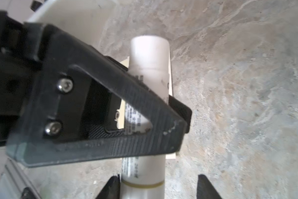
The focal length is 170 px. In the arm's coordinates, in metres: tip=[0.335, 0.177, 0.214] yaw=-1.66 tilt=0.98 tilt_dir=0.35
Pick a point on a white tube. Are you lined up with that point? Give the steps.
White tube: at (149, 63)
Going straight down, the gripper lands at: (152, 185)
Offset right in the image ≈ 0.013 m
Offset up in the image ≈ 0.058 m
Image right, in the arm's axes = (cos(yaw), sin(yaw)) = (cos(-1.66), sin(-1.66)) = (-0.089, -0.996)
Image up, in the arm's axes = (-sin(yaw), cos(yaw)) = (0.996, -0.089)
Move = offset right × image right + offset up × image up = 0.013 × (-0.089, -0.996) + 0.058 × (0.996, -0.089) = (0.057, -0.018) m
Target = tip + move = (0.335, 0.177) + (0.057, -0.018) = (0.392, 0.159) m
Length of the move = √(0.057² + (-0.018)²) = 0.060 m
Lined up (within 0.02 m)? 0.060 ≥ 0.02, so no
